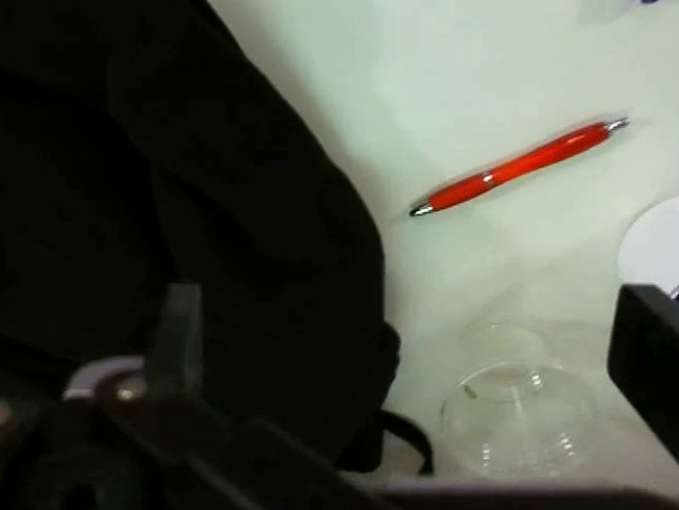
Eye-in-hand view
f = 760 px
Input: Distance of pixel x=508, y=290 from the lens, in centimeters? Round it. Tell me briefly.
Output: Pixel x=508, y=290 sits 54 cm from the camera.
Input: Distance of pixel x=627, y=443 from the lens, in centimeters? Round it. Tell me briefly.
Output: Pixel x=627, y=443 sits 60 cm from the camera.
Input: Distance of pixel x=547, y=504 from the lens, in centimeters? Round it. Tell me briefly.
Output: Pixel x=547, y=504 sits 10 cm from the camera.
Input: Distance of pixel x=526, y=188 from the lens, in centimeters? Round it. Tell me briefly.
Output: Pixel x=526, y=188 sits 50 cm from the camera.
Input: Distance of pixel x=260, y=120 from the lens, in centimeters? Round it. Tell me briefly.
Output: Pixel x=260, y=120 sits 43 cm from the camera.
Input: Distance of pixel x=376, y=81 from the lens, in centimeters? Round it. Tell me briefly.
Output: Pixel x=376, y=81 sits 46 cm from the camera.
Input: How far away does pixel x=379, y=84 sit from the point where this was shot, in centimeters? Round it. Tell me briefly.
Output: The z-distance from the camera to pixel x=379, y=84 is 46 cm.
